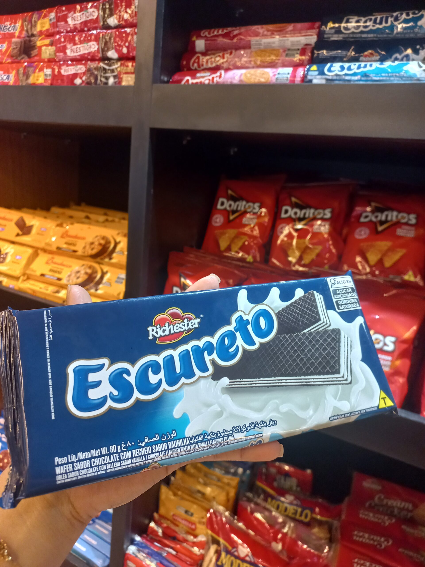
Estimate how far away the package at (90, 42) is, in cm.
62.5
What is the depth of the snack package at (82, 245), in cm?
84.5
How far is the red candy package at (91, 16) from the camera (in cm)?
62.0
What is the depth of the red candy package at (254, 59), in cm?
55.6
